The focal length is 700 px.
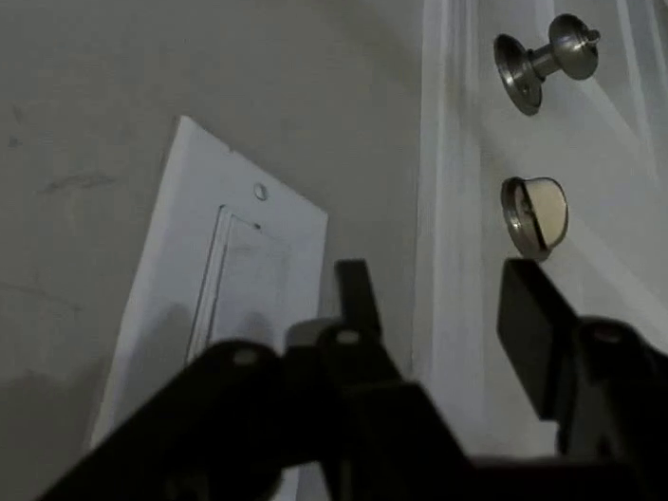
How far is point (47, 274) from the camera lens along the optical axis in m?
0.199

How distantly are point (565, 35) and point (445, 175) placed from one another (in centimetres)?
22.8

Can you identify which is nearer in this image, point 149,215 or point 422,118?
point 149,215

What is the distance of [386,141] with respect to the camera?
0.364m

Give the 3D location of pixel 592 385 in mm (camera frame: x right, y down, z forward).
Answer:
(42, 22, 115)

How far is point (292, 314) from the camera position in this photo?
0.269 metres

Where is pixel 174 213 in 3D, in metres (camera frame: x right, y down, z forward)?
(-0.055, -0.013, 0.239)

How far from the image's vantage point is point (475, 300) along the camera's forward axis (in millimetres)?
389

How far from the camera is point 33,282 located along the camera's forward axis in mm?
194

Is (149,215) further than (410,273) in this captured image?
No

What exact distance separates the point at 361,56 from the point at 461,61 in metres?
0.113

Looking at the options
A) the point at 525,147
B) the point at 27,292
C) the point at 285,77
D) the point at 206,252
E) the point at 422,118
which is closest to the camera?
the point at 27,292

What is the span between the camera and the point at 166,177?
0.241 metres

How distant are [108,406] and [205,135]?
0.109m

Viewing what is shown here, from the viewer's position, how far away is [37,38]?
219mm

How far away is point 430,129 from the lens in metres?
0.396

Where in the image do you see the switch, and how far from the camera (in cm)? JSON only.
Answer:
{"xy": [254, 271], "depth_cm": 26.0}

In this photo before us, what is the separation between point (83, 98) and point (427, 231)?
0.192 meters
